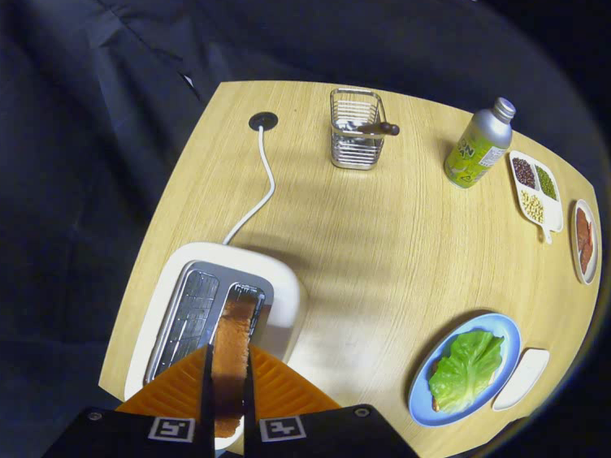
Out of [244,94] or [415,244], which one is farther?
[244,94]

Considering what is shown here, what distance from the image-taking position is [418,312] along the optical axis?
340mm

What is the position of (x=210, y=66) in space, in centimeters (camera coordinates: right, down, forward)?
(-25.6, -61.2, 66.8)

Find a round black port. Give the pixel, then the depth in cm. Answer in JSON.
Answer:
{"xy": [263, 122], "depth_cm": 48.1}

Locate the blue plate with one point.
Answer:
(503, 326)

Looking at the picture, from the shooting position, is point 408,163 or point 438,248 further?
point 408,163

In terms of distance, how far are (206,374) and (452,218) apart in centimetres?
41.3

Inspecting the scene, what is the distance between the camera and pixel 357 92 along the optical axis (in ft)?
1.17

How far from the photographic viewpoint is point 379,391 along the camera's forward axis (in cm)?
30.1

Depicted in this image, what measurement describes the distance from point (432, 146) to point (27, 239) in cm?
86.7

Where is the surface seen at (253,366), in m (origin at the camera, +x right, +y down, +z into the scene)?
(-0.021, 0.077, 0.112)

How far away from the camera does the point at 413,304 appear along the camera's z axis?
1.130 feet

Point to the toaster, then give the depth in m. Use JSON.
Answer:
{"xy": [218, 300], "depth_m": 0.208}

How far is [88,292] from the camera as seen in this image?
52.4cm

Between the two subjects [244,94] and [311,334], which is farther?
[244,94]

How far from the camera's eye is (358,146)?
0.38 m

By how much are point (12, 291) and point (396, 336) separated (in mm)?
752

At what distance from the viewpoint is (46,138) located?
0.36m

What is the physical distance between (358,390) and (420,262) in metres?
0.22

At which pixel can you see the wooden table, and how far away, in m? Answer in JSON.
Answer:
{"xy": [368, 247], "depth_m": 0.380}

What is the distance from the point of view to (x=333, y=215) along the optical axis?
40.2 centimetres
